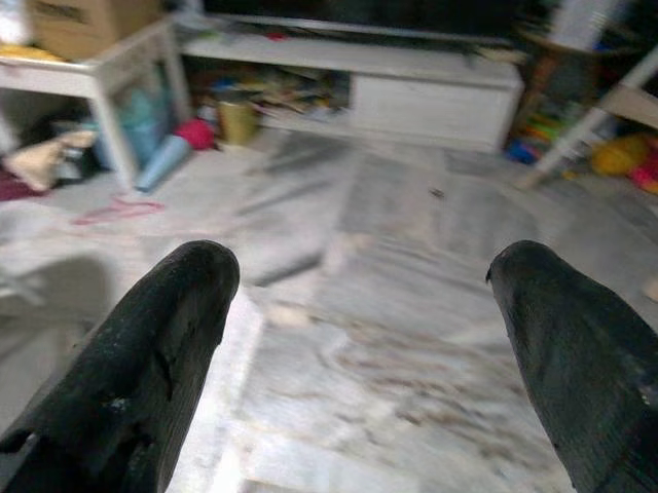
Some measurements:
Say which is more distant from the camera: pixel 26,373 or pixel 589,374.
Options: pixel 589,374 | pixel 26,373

pixel 26,373

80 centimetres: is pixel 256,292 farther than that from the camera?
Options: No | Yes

Yes

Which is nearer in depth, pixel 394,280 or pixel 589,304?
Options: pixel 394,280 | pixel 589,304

pixel 589,304

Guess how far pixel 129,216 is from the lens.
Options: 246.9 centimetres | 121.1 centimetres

121.1 centimetres

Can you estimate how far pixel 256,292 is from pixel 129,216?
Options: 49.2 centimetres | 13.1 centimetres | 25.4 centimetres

49.2 centimetres

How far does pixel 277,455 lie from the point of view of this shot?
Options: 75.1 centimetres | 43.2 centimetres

75.1 centimetres

